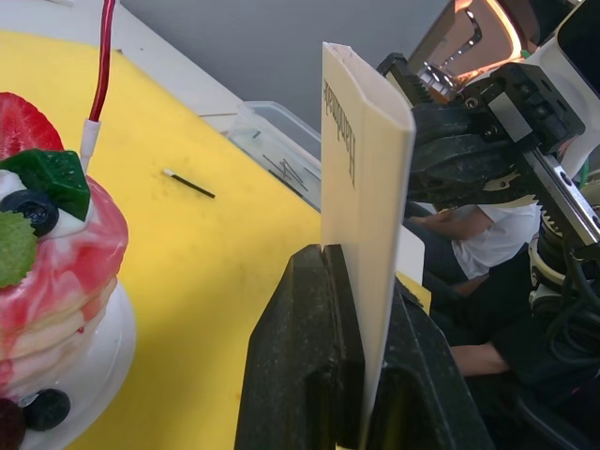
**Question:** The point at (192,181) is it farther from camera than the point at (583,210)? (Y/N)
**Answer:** Y

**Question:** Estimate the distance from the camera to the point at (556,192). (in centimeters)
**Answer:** about 14.0 centimeters

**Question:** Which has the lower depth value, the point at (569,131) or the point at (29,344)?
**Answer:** the point at (29,344)

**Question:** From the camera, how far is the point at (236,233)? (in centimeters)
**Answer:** about 30.6 centimeters

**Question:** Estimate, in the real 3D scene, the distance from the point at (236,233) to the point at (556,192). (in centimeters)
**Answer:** about 22.5 centimeters

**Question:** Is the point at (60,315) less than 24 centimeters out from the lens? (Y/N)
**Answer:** Y

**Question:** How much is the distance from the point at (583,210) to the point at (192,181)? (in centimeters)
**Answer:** about 28.1 centimeters

